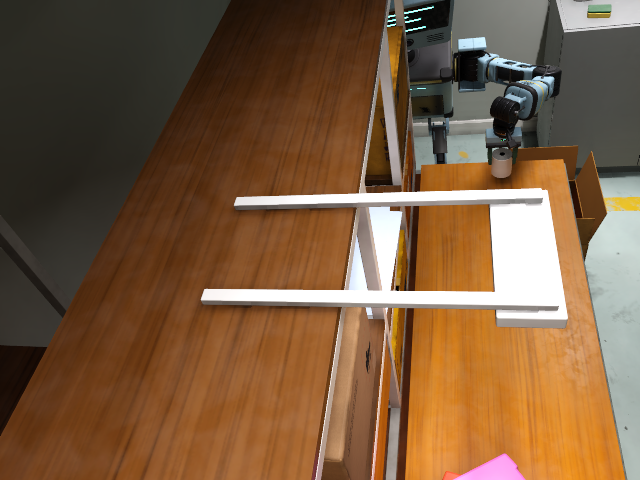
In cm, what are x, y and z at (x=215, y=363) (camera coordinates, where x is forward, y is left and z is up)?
(71.4, 12.9, -15.3)

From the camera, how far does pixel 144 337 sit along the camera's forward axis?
762 mm

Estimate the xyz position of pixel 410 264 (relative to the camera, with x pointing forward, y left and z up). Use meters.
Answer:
(1.865, -0.292, -0.079)

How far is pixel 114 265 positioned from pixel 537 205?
2.023ft

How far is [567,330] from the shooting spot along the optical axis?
1586 millimetres

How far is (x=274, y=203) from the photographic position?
0.877 m

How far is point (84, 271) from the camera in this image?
1807 millimetres

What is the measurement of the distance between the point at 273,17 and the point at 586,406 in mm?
1207

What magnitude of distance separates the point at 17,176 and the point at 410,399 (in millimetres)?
1199

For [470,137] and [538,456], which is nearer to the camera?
[538,456]

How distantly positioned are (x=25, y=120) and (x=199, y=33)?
4.128 ft

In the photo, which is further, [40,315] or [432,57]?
[432,57]

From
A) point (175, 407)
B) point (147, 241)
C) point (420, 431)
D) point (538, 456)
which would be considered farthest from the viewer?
point (420, 431)

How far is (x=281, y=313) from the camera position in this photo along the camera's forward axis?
74.8 cm

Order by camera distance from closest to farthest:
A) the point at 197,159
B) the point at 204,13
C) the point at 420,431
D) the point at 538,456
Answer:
the point at 197,159
the point at 538,456
the point at 420,431
the point at 204,13

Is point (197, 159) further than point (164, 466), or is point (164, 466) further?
point (197, 159)

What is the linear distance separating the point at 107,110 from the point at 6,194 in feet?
1.798

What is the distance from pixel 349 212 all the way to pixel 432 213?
1.175 metres

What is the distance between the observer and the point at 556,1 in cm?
273.7

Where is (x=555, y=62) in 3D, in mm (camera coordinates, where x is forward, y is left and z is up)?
(2776, -1131, 852)

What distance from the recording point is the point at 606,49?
2582mm

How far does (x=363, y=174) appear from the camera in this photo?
3.099 feet

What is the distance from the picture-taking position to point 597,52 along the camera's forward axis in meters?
2.599
